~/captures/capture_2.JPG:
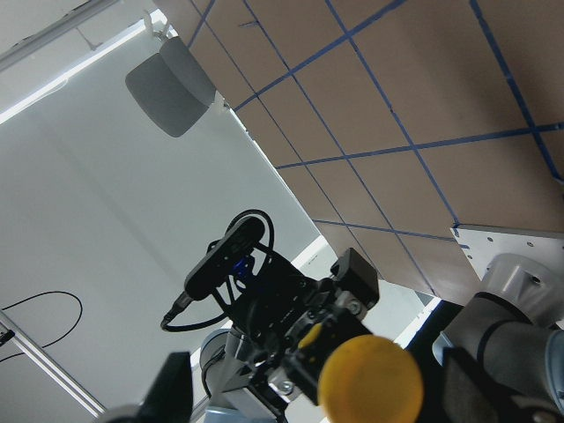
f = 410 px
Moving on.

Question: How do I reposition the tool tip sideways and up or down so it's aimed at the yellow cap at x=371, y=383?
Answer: Right 2.8 centimetres, then down 2.3 centimetres.

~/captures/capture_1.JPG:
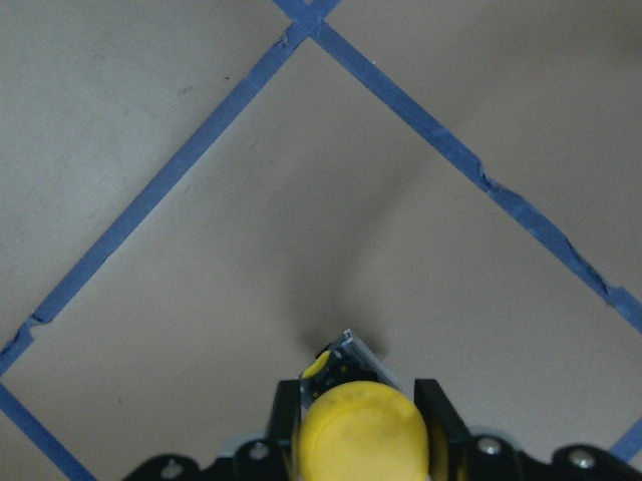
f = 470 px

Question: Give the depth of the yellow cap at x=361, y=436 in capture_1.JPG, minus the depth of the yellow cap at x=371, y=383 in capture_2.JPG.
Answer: -4.7 centimetres.

